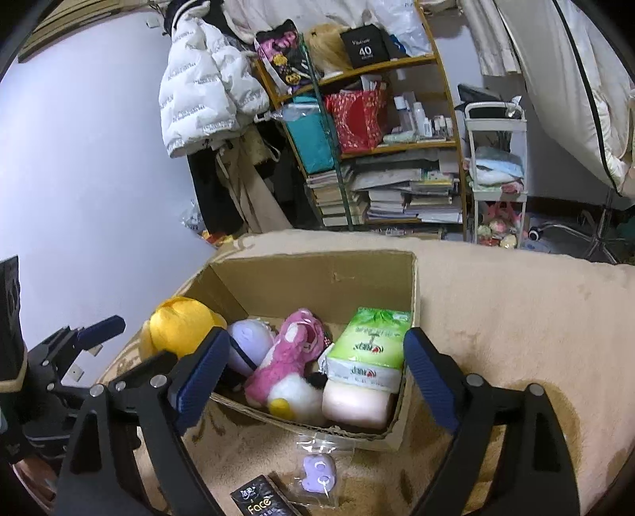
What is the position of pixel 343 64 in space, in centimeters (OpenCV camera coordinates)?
(10.3, -76.0, 70.5)

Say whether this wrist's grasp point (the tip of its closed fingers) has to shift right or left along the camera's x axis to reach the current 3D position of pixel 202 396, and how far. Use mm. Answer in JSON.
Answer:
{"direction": "left", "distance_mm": 44}

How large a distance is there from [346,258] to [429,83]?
1.036 metres

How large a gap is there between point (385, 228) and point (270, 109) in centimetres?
73.1

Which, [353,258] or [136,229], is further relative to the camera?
[136,229]

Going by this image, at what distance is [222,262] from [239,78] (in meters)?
0.863

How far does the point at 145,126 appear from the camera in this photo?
0.886 meters

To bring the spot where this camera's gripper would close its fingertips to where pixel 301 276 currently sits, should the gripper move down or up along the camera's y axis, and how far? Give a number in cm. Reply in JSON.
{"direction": "up", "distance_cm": 2.3}

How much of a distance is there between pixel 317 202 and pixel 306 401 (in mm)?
1021

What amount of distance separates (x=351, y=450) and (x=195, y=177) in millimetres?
1166

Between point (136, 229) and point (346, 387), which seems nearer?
point (346, 387)

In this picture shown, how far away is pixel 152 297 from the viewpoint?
1077 millimetres

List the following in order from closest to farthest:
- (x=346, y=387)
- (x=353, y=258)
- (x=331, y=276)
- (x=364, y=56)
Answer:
(x=346, y=387), (x=353, y=258), (x=331, y=276), (x=364, y=56)

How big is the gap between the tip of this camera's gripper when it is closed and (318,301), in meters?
0.140

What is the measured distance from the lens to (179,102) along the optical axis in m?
0.647

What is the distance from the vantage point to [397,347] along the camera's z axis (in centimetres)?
16.0

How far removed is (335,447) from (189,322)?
0.603ft

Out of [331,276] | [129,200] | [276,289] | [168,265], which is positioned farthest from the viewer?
[168,265]

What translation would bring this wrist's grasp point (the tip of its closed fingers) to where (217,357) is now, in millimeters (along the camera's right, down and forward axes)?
(-44, 4, -35)

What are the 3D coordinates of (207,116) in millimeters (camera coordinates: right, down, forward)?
(-383, -516, 681)

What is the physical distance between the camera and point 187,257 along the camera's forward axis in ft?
3.976

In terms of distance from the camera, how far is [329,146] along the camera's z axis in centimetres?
87.7

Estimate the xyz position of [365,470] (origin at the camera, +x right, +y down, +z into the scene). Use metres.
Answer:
(0.043, 0.182, 0.154)

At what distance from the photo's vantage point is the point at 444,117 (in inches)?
30.15

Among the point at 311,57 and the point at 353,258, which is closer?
the point at 353,258

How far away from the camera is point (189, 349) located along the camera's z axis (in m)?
0.190

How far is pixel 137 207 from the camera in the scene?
958 mm
